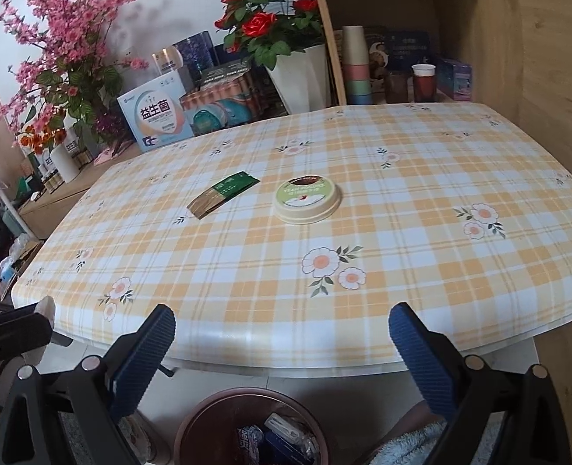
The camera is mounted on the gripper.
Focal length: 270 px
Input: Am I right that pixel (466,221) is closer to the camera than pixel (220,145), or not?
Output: Yes
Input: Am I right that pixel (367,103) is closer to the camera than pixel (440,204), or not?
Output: No
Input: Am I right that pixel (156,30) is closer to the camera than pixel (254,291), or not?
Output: No
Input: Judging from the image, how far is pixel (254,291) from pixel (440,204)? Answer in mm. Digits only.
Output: 242
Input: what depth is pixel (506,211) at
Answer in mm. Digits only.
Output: 254
